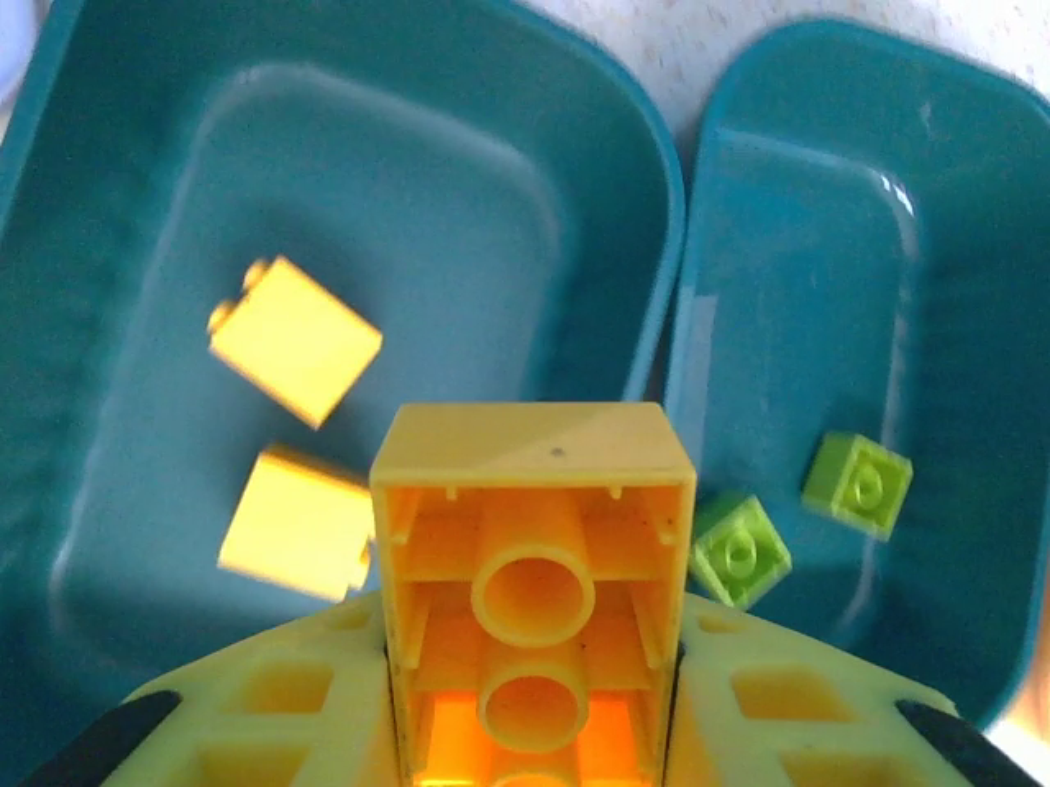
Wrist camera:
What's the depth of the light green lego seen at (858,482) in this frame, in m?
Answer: About 0.262 meters from the camera.
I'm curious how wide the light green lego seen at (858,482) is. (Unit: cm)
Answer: About 3.8 centimeters, judging by the image.
